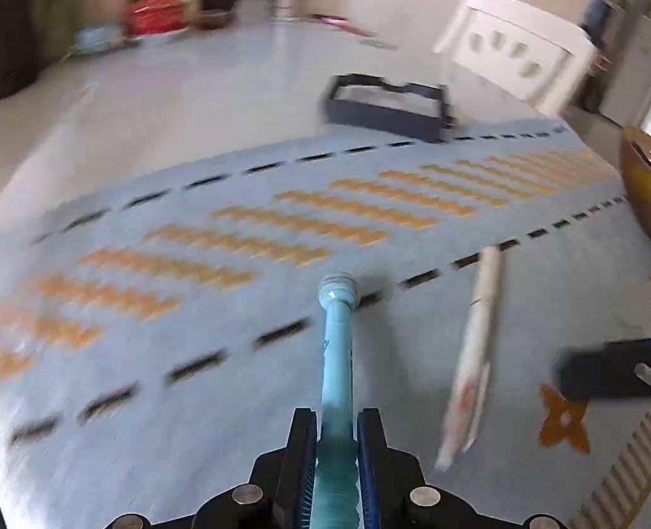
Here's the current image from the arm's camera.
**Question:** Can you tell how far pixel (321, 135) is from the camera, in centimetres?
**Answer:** About 30.2cm

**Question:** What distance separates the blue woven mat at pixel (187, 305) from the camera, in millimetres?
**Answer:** About 171mm

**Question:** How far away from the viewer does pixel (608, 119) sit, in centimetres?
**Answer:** About 402.7cm

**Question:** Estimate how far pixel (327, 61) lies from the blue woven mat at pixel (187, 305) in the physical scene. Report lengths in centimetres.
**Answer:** About 42.9cm

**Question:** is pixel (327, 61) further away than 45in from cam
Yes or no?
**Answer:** No

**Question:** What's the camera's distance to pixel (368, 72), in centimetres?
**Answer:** About 45.7cm

